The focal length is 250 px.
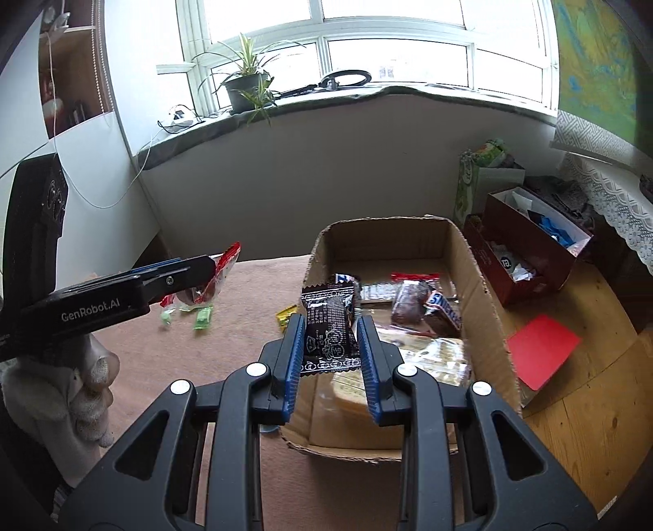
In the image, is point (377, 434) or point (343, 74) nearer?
point (377, 434)

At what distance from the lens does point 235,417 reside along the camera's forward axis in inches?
2.21

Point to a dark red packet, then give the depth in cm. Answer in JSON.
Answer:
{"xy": [410, 300], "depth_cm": 23.5}

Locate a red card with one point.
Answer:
[543, 345]

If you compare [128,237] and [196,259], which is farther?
[128,237]

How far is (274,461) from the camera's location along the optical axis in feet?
0.529

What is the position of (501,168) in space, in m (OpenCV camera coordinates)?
(0.510, -0.264, 0.578)

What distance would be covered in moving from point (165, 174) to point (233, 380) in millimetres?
864

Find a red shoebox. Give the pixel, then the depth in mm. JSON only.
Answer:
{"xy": [530, 244], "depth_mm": 468}

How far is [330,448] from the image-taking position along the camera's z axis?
165 millimetres

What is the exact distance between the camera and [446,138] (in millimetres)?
631

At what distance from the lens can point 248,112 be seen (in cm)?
59.1

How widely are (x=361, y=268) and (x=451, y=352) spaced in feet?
0.555

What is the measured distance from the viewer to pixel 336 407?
19.4 cm

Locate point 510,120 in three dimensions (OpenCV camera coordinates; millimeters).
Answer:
(587, -442, 558)

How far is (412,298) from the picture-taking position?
23.6cm

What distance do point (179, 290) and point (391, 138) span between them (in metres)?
0.678

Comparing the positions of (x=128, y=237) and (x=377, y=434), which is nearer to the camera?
(x=377, y=434)

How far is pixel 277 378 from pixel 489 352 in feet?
0.607

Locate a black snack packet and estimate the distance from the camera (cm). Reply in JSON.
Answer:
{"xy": [329, 326], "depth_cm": 11.3}

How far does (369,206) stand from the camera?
2.573 feet
